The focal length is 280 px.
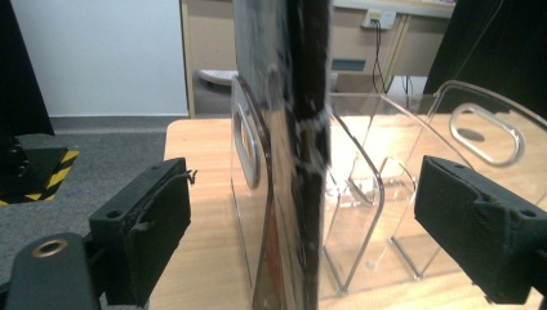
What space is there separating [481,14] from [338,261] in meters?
1.599

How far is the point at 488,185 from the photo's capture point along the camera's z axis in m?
0.075

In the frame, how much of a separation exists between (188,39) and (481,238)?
4.881ft

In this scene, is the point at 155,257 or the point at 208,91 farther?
the point at 208,91

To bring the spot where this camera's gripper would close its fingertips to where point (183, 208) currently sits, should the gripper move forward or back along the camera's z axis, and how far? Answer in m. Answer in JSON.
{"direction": "back", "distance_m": 0.020}

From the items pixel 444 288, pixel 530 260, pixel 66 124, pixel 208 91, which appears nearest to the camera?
pixel 530 260

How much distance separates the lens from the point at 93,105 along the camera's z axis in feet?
4.698

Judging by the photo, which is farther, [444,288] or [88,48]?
[88,48]

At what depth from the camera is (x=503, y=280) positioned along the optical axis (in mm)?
64

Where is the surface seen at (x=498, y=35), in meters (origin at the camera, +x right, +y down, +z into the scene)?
(1.041, -0.554, 1.287)

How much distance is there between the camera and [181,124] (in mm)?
446

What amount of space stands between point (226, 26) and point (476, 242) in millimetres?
1488

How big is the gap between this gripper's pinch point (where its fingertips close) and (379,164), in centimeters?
22.8

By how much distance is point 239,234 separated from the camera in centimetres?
28.2

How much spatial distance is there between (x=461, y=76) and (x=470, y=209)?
1.701 metres

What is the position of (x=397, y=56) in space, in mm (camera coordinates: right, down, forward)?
(748, -596, 1679)

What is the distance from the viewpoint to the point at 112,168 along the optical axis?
126.8cm

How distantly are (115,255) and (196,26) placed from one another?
1476mm

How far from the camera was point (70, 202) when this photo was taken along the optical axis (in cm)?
107.6

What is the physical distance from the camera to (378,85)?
1767 millimetres

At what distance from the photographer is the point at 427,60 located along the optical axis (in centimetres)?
174.2

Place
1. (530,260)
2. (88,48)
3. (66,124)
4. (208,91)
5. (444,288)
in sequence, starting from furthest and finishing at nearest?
(208,91), (66,124), (88,48), (444,288), (530,260)

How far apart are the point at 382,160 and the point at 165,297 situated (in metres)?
0.249

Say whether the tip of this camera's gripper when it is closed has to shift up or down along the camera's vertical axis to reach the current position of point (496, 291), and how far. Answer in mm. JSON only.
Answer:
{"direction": "down", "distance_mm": 25}

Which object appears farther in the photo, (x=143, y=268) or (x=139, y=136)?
(x=139, y=136)

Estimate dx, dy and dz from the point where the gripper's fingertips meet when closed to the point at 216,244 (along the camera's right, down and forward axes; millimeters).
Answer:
(-65, 79, 156)

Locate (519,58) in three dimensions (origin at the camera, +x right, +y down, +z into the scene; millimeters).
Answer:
(1103, -433, 1250)
